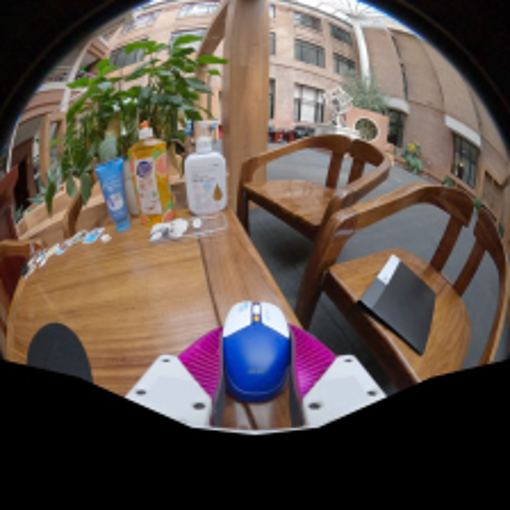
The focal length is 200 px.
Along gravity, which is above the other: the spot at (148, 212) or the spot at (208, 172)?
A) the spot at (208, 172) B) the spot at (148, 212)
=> A) the spot at (208, 172)
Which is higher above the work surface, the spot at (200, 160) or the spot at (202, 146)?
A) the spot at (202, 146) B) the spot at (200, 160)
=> A) the spot at (202, 146)
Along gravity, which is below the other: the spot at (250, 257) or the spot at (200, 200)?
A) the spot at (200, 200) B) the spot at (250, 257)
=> B) the spot at (250, 257)
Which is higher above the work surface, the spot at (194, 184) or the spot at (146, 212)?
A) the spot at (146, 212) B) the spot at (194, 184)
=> B) the spot at (194, 184)
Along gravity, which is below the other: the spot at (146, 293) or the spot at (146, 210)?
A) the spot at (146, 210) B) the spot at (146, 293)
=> B) the spot at (146, 293)
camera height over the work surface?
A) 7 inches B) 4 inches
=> A) 7 inches
